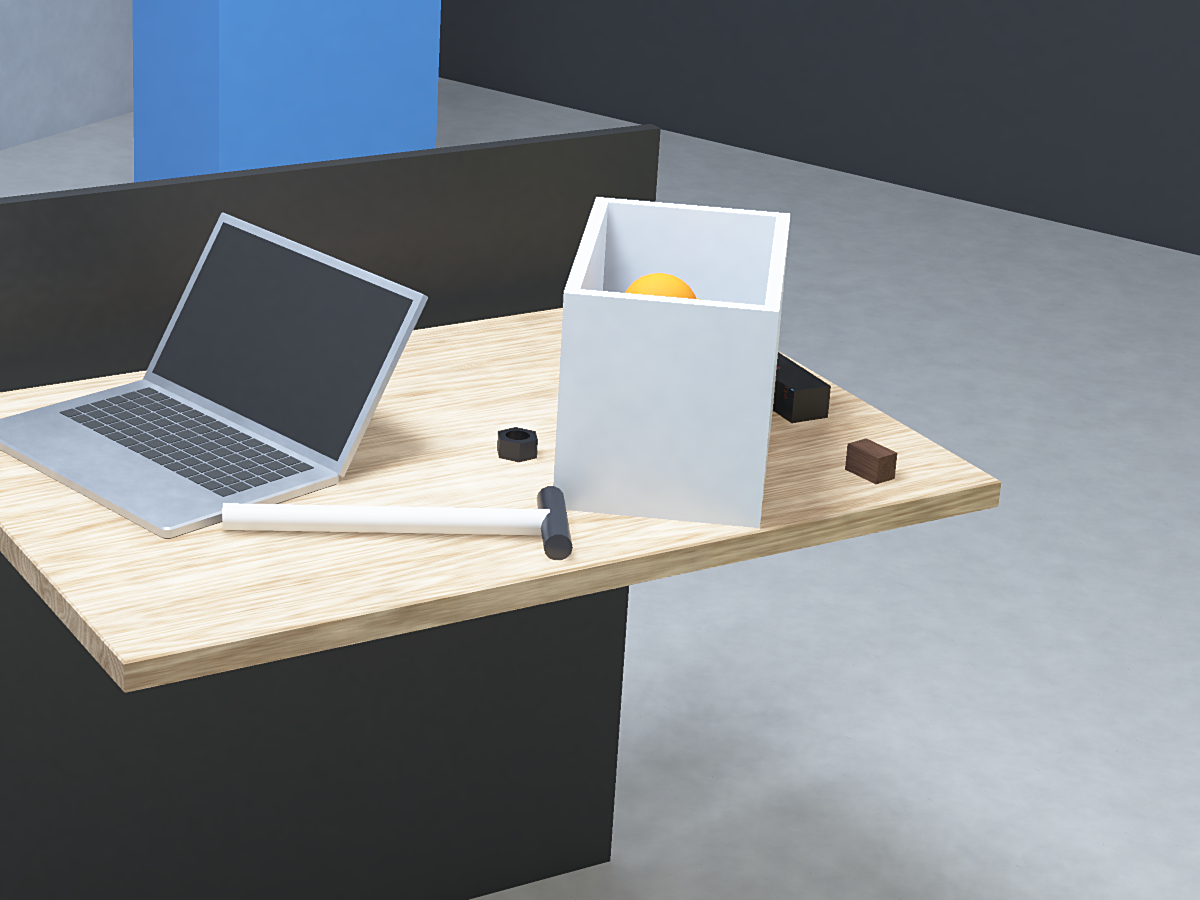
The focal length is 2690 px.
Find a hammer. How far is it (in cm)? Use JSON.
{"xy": [414, 520], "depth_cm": 249.4}
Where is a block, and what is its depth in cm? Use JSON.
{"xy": [871, 461], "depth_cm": 267.7}
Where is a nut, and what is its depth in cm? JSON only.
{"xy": [517, 444], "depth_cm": 267.2}
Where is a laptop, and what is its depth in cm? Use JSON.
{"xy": [233, 389], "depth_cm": 271.4}
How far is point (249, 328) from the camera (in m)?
2.726
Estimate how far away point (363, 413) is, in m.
2.603
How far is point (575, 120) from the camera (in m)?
6.818
